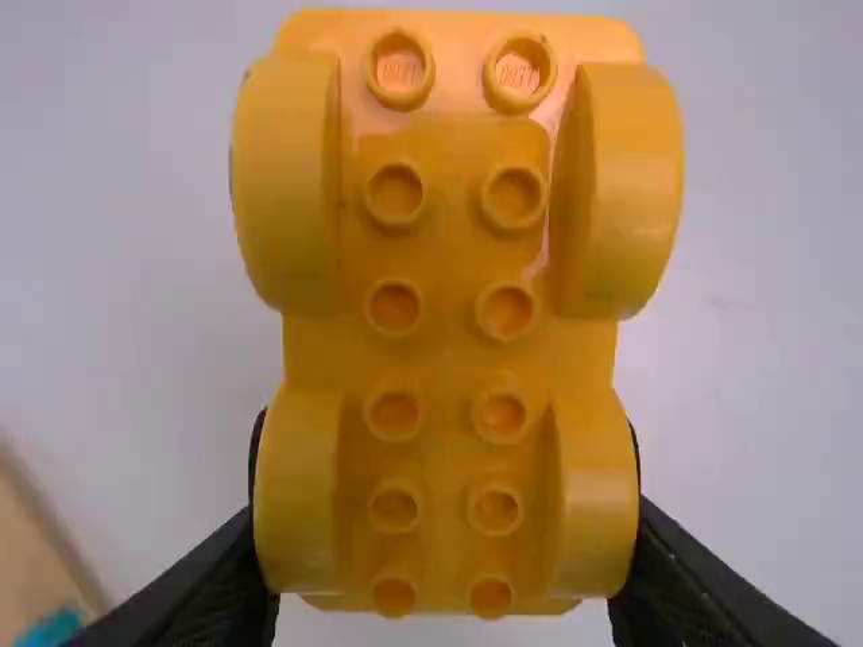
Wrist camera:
### The yellow block @ x=456, y=182: nearer than 2 centimeters to the end effector's fingertips? True or false?
false

